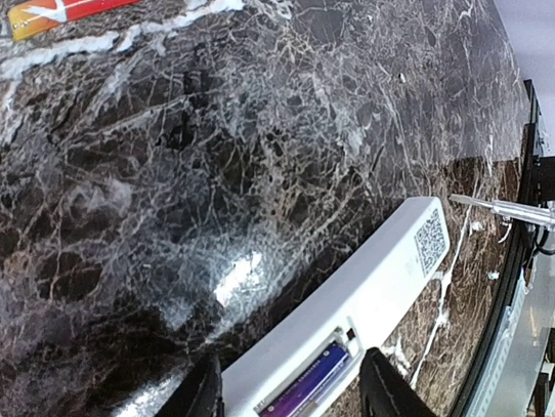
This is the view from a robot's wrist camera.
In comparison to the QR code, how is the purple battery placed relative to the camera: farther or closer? closer
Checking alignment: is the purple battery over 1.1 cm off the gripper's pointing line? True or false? true
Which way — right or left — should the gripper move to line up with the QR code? right
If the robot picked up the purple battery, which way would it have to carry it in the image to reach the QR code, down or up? up
